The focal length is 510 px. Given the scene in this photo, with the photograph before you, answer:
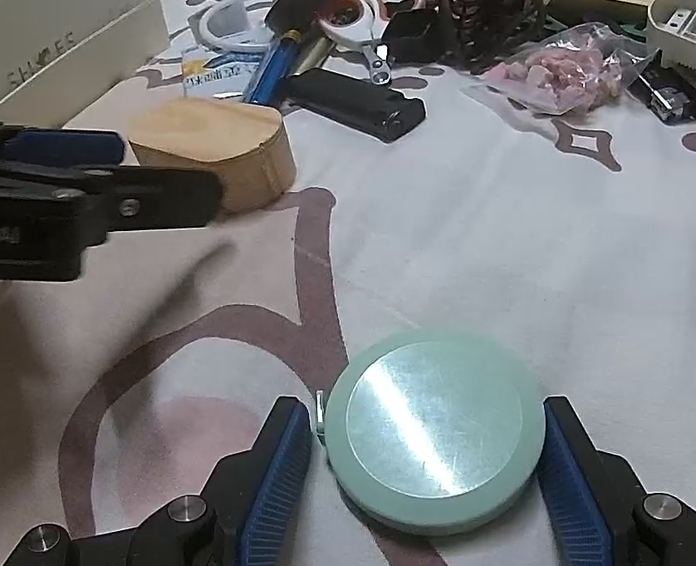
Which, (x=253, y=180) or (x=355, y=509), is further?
(x=253, y=180)

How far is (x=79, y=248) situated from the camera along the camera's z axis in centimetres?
10.4

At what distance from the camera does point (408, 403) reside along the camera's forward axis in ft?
0.36

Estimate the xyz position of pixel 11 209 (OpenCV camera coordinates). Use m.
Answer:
(-0.076, -0.016, 0.095)

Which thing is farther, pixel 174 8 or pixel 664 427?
pixel 174 8

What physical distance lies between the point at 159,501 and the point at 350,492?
50 mm

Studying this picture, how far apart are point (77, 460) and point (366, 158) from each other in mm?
143

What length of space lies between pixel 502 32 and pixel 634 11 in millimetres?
72

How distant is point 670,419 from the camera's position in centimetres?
9.8

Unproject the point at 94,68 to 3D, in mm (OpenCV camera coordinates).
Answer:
(-196, -157, 329)

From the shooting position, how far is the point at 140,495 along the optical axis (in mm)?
114

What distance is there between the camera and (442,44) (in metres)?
0.23

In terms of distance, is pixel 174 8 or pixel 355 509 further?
pixel 174 8

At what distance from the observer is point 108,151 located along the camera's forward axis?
0.693ft

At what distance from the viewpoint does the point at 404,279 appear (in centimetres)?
14.5

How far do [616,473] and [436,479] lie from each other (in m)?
0.04

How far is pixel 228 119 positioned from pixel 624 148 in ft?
0.50

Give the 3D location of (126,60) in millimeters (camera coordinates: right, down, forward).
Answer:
(-182, -174, 356)

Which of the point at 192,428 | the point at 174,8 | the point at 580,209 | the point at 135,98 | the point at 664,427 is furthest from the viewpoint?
the point at 174,8

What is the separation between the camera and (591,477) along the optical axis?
7.8 cm

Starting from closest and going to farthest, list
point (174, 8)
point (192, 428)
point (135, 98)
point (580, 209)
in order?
point (192, 428) < point (580, 209) < point (135, 98) < point (174, 8)

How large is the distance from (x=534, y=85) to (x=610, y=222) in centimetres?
7.8

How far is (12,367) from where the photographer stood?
154 mm
